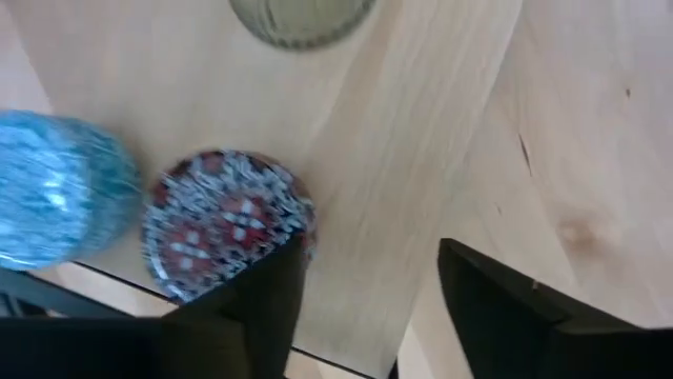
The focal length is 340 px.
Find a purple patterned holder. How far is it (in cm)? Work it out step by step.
Location: (226, 222)
Endpoints: (144, 255), (289, 172)
Apparent size = sqrt((289 - 144)**2 + (255 - 172)**2) = 167 px
Actual size ~ 6.0 cm
Depth = focal length * actual size / apparent size = 340 * 6.0 / 167 = 12.2 cm
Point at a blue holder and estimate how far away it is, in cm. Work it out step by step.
Location: (53, 195)
Endpoints: (70, 118), (70, 258)
Apparent size = 258 - 118 = 140 px
Actual size ~ 5.6 cm
Depth = focal length * actual size / apparent size = 340 * 5.6 / 140 = 13.6 cm
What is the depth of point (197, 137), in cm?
15.9
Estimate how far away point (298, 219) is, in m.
0.12
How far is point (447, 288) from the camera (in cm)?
9.9
